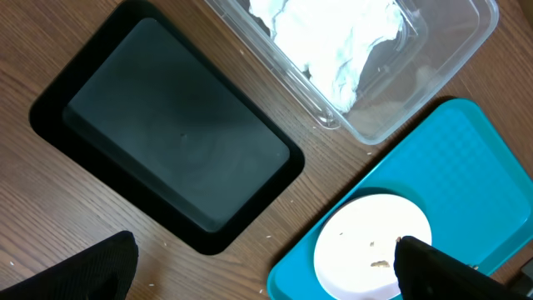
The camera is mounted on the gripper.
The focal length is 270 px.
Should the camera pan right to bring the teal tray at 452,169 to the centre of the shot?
Yes

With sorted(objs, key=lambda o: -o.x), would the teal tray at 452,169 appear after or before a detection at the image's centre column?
Before

